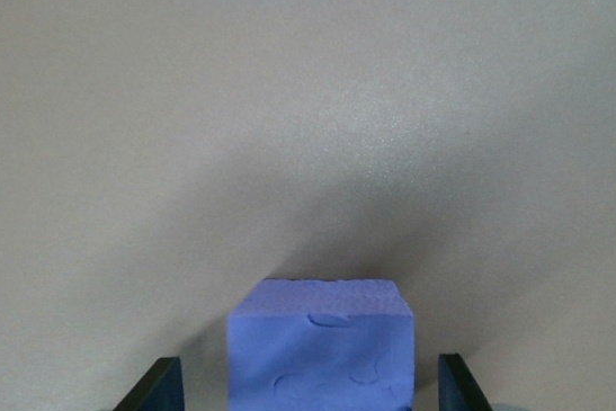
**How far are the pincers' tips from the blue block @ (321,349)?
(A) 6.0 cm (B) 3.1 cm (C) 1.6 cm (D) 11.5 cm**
(B) 3.1 cm

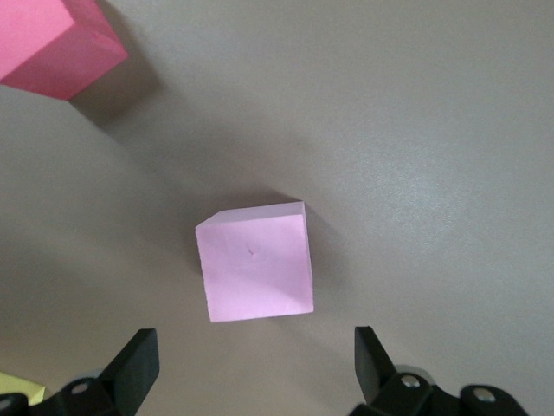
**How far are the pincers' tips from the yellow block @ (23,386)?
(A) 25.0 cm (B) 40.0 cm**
(A) 25.0 cm

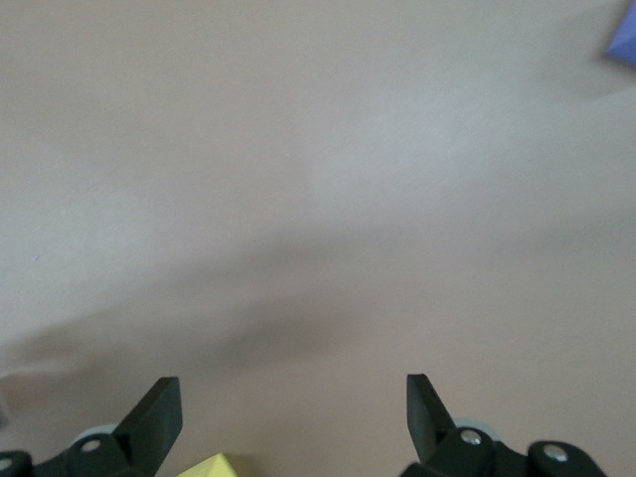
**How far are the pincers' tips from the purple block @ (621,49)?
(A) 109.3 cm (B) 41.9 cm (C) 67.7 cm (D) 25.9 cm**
(B) 41.9 cm

